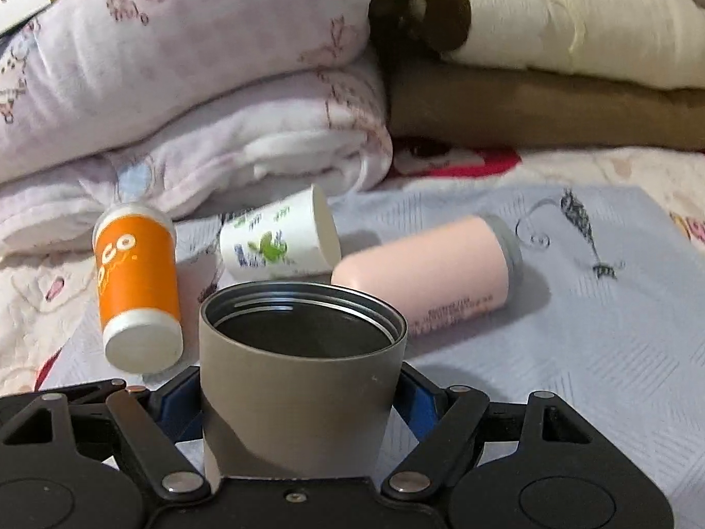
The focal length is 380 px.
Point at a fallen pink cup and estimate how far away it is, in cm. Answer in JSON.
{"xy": [424, 277], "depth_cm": 20.7}
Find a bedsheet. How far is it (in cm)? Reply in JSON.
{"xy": [585, 338], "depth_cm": 19.8}
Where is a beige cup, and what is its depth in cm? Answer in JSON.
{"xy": [302, 365], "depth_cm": 10.3}
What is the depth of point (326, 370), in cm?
10.2
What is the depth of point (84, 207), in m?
0.41
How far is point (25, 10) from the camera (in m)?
0.72
